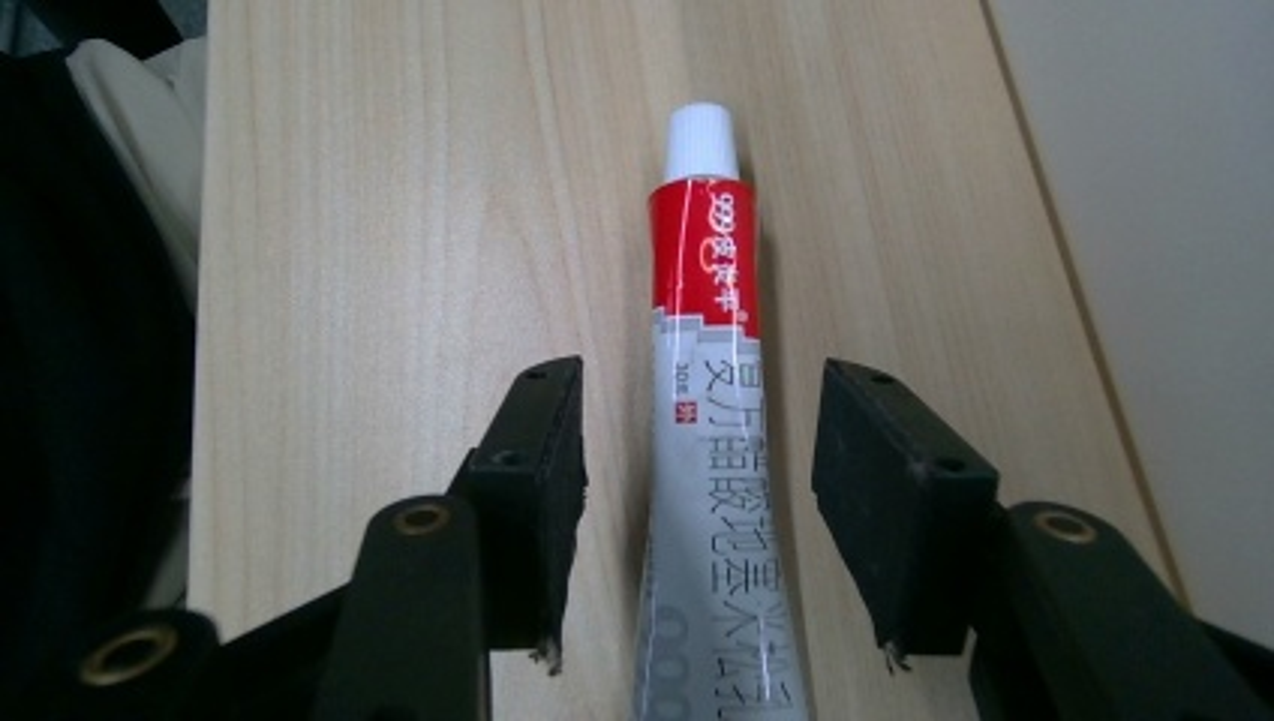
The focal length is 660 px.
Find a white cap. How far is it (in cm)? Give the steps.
Position in the image: (701, 136)
Edge pixels: (669, 143), (732, 140)
Size in the image = sqrt((732 - 669)^2 + (143 - 140)^2) = 63 px
Physical size ≈ 1.2 cm
Depth = focal length * physical size / size in the image = 660 * 1.2 / 63 = 12.6 cm
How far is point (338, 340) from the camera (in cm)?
14.1
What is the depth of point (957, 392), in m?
0.130
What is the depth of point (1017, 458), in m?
0.126
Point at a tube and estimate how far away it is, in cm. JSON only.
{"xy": [719, 659], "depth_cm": 10.8}
